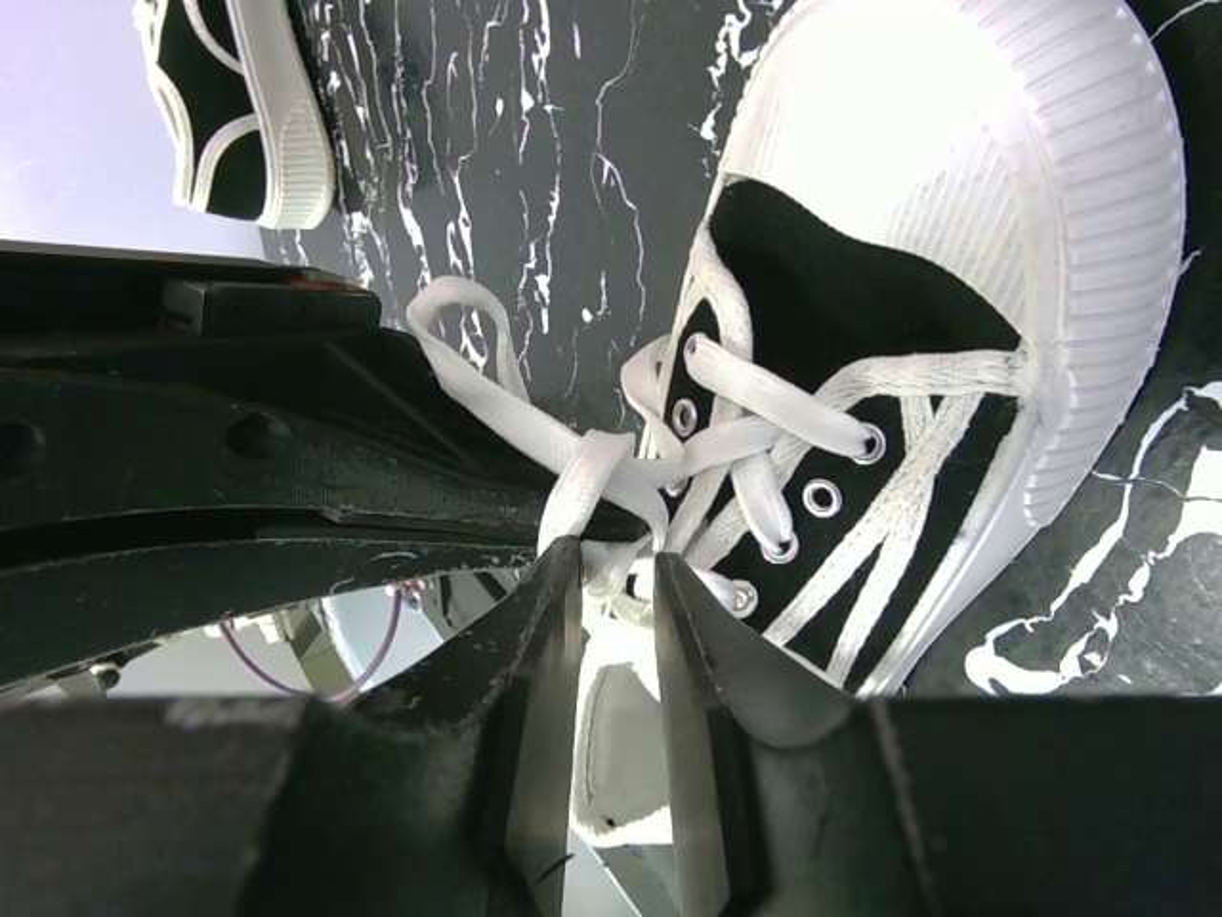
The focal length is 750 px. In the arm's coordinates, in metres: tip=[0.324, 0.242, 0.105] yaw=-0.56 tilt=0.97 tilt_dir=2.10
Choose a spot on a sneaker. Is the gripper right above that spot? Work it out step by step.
Sneaker: at (936, 266)
Going straight down, the gripper lands at: (732, 509)
Offset right in the image: about 0.027 m
Offset up in the image: about 0.056 m
Image right, in the arm's axes = (cos(yaw), sin(yaw)) = (cos(-0.56), sin(-0.56)) = (0.847, -0.531)
Image up, in the arm's axes = (-sin(yaw), cos(yaw)) = (0.531, 0.847)
Move = offset right * image right + offset up * image up = 0.027 * (0.847, -0.531) + 0.056 * (0.531, 0.847) = (0.053, 0.033) m
Target = tip + move = (0.324, 0.242) + (0.053, 0.033) = (0.377, 0.275) m
Length of the move = sqrt(0.053^2 + 0.033^2) = 0.062 m
Lined up (within 0.02 m)? 0.062 >= 0.02, so no
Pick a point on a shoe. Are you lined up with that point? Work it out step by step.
Shoe: at (222, 62)
Going straight down, the gripper lands at: (732, 509)
Offset right in the image: about -0.399 m
Offset up in the image: about 0.097 m
Image right, in the arm's axes = (cos(yaw), sin(yaw)) = (cos(-0.56), sin(-0.56)) = (0.847, -0.531)
Image up, in the arm's axes = (-sin(yaw), cos(yaw)) = (0.531, 0.847)
Move = offset right * image right + offset up * image up = -0.399 * (0.847, -0.531) + 0.097 * (0.531, 0.847) = (-0.286, 0.294) m
Target = tip + move = (0.324, 0.242) + (-0.286, 0.294) = (0.038, 0.536) m
Length of the move = sqrt((-0.286)^2 + 0.294^2) = 0.410 m
Lined up (within 0.02 m)? 0.410 >= 0.02, so no
